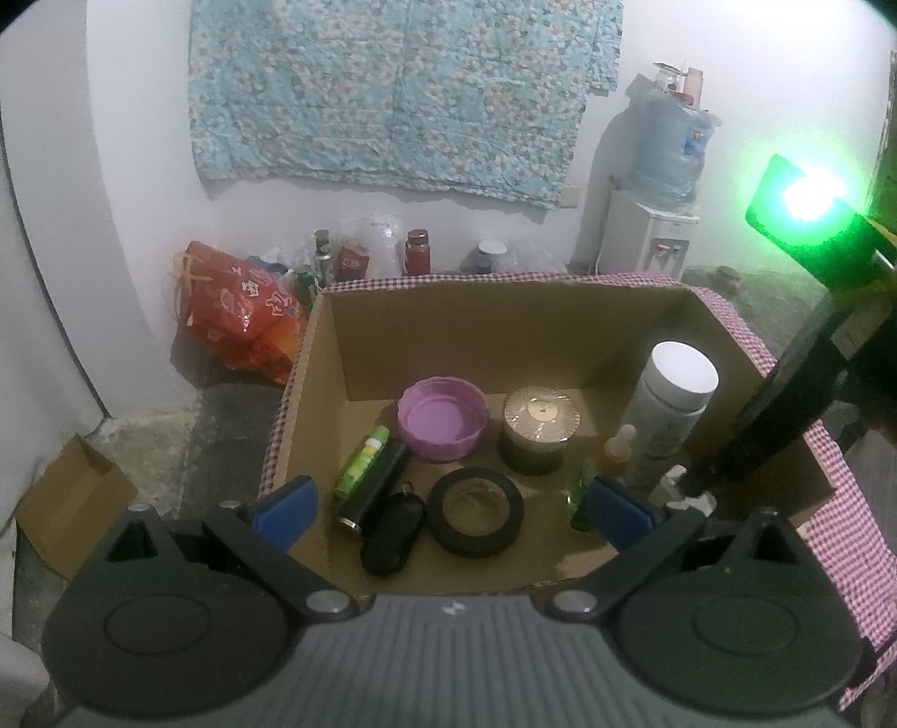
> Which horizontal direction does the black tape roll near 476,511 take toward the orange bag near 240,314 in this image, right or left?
left
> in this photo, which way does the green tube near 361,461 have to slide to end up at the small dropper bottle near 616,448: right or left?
right
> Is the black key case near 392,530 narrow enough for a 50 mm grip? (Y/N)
Y
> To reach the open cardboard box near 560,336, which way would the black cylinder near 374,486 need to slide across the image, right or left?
right
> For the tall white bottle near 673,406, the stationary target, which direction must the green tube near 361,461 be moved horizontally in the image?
right
